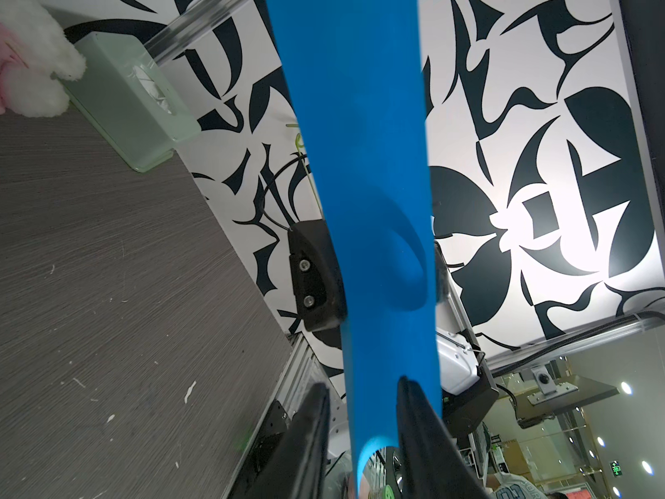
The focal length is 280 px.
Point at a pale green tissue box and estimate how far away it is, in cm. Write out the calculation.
Position in the image: (124, 96)
Edge pixels: (91, 123), (161, 72)
Span in the image = sqrt((161 - 91)**2 + (123 - 72)**2) = 87 px
Real span ~ 15.1 cm
Depth = focal length * real span / span in the image = 280 * 15.1 / 87 = 48.6 cm
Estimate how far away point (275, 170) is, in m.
0.699
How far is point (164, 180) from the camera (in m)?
0.579
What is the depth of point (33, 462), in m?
0.286
